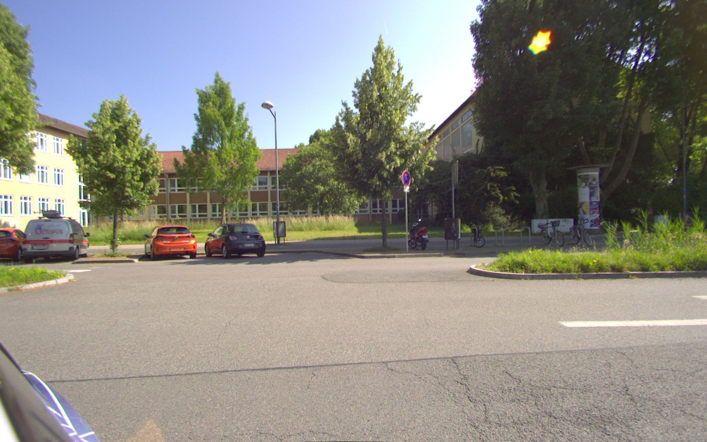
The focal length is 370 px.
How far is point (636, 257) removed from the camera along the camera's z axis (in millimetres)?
7888

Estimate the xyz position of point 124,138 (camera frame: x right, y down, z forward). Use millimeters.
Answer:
(-9776, -3464, 16080)

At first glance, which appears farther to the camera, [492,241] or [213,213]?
[213,213]

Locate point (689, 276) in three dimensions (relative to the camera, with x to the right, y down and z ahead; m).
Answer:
(6.94, 1.12, 7.47)

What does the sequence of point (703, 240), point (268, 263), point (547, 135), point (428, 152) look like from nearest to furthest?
1. point (703, 240)
2. point (268, 263)
3. point (428, 152)
4. point (547, 135)

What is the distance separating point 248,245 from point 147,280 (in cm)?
602

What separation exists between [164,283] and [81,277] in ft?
11.0

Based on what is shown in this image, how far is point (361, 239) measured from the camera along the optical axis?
923 inches

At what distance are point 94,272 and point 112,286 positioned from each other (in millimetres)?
4265

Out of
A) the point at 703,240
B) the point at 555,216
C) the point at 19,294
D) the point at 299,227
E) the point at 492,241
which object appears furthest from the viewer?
the point at 299,227

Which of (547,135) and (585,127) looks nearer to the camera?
(585,127)

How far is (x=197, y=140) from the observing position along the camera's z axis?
33650mm

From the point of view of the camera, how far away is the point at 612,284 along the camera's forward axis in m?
6.95

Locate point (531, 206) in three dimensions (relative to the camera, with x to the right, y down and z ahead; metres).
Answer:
(15.27, -1.07, 30.62)

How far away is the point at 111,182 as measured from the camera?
51.5 feet

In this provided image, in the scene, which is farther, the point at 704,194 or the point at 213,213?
the point at 213,213

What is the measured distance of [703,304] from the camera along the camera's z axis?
5.33 metres

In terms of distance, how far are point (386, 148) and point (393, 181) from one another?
1.35m

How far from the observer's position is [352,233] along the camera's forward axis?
95.8ft

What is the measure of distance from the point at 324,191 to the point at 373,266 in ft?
75.6

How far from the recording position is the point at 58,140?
145 feet

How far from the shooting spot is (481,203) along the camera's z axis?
27927 mm

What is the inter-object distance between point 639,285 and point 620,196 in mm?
28623
